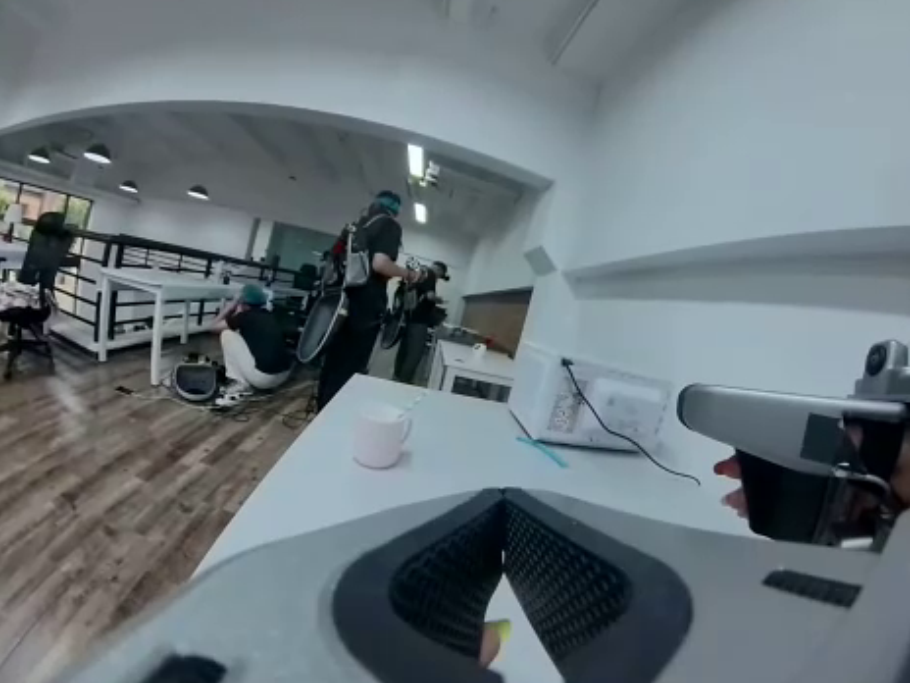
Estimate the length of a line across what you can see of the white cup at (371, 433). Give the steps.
Actual size ≈ 9.1 cm
Edge pixels: (353, 430), (405, 441)
Size in the image = √((405 - 353)² + (441 - 430)²) = 53 px
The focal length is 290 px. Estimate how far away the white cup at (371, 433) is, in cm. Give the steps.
Distance = focal length · actual size / size in the image = 290 · 9.1 / 53 = 49.8 cm
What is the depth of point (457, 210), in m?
5.461
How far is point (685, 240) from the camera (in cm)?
100.5
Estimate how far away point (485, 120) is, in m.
1.796
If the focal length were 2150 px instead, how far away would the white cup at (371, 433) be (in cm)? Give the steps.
Distance = focal length · actual size / size in the image = 2150 · 9.1 / 53 = 369.2 cm
